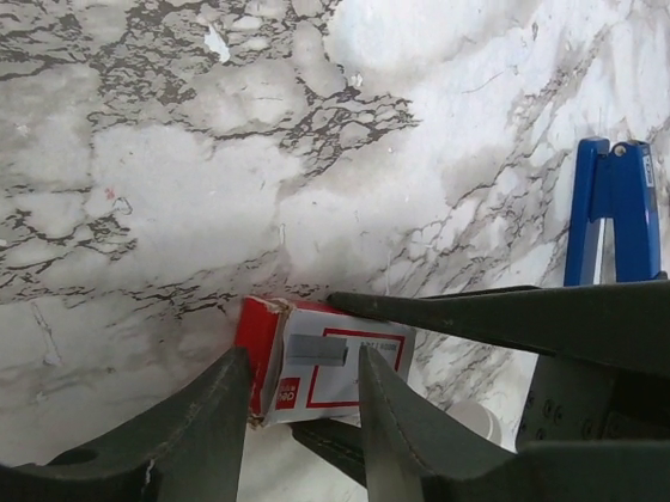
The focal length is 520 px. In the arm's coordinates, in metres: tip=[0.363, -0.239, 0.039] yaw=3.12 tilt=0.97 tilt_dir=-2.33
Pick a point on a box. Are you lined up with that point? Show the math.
Box: pixel (303, 340)
Going straight down, the gripper lands at: (284, 352)
Offset right in the image ≈ 0.007 m
Offset up in the image ≈ 0.002 m
Image right, in the arm's axes = (cos(yaw), sin(yaw)) = (cos(3.12), sin(3.12)) = (-1.000, 0.022)
Image up, in the arm's axes = (-sin(yaw), cos(yaw)) = (-0.022, -1.000)
Move = offset right × image right + offset up × image up = 0.007 × (-1.000, 0.022) + 0.002 × (-0.022, -1.000) = (-0.007, -0.002) m
Goal = tip + move = (0.363, -0.239) + (-0.007, -0.002) = (0.356, -0.241) m
Length of the move = √((-0.007)² + (-0.002)²) = 0.007 m
Lined up (within 0.02 m)? 0.007 < 0.02, so yes
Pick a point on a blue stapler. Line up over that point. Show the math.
Blue stapler: pixel (613, 182)
Going straight down, the gripper lands at: (284, 352)
Offset right in the image ≈ 0.253 m
Offset up in the image ≈ 0.049 m
Image right, in the arm's axes = (cos(yaw), sin(yaw)) = (cos(3.12), sin(3.12)) = (-1.000, 0.022)
Image up, in the arm's axes = (-sin(yaw), cos(yaw)) = (-0.022, -1.000)
Move = offset right × image right + offset up × image up = 0.253 × (-1.000, 0.022) + 0.049 × (-0.022, -1.000) = (-0.254, -0.043) m
Goal = tip + move = (0.363, -0.239) + (-0.254, -0.043) = (0.109, -0.282) m
Length of the move = √((-0.254)² + (-0.043)²) = 0.258 m
Already lined up (within 0.02 m)? 0.258 ≥ 0.02, so no
